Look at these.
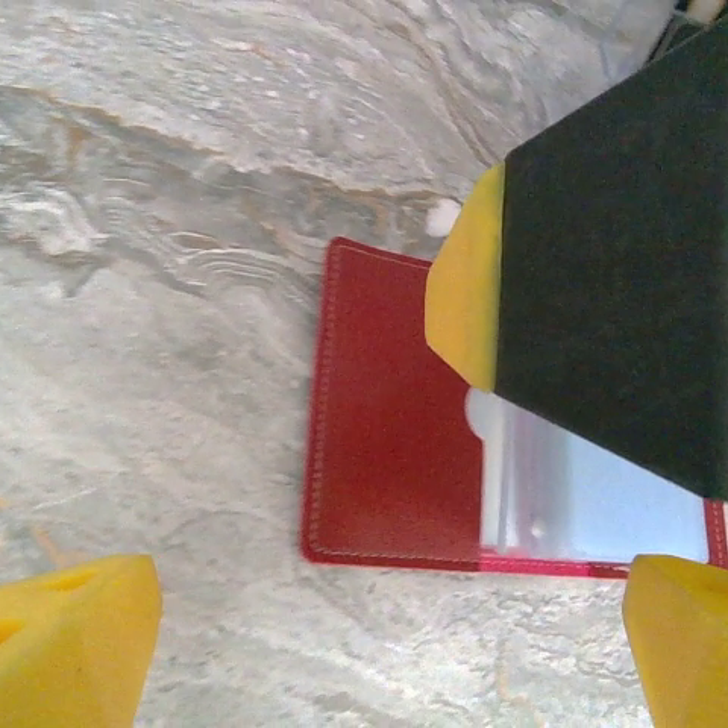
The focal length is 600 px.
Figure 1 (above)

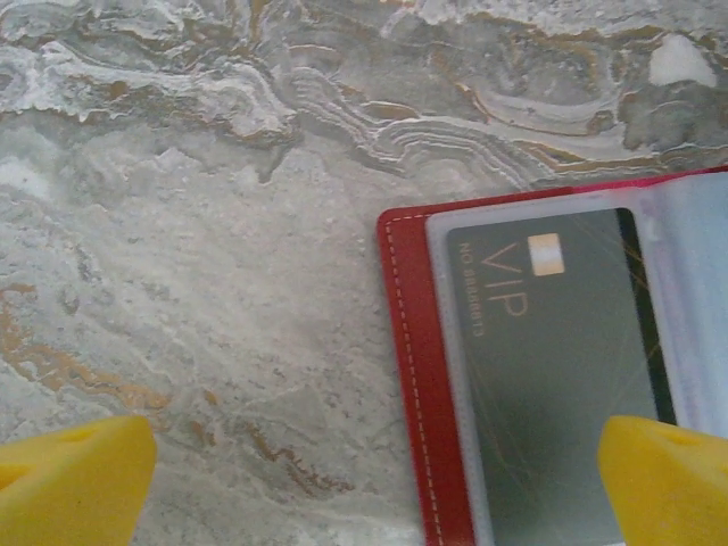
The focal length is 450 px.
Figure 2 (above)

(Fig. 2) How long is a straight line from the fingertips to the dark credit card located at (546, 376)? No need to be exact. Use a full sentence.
The straight-line distance between the gripper tips and the dark credit card located at (546, 376) is 5cm.
